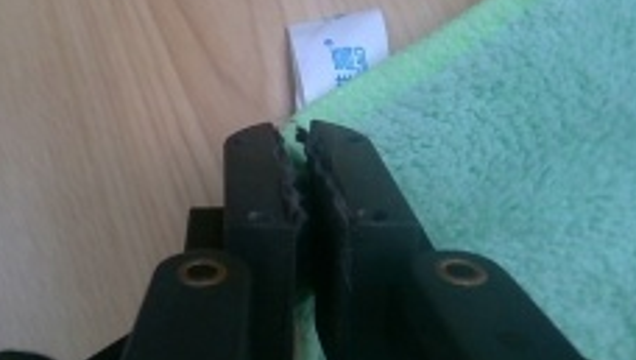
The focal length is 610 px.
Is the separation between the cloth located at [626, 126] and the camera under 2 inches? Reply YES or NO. NO.
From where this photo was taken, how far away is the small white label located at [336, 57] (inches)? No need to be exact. Around 5 inches.
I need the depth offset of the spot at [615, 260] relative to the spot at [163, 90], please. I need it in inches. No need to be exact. Around -1 inch.
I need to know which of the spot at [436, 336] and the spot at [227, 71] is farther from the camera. The spot at [227, 71].
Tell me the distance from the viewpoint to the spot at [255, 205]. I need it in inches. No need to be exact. Around 3 inches.
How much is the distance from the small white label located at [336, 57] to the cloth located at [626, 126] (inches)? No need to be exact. Around 2 inches.
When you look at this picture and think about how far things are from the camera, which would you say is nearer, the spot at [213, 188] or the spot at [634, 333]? The spot at [634, 333].
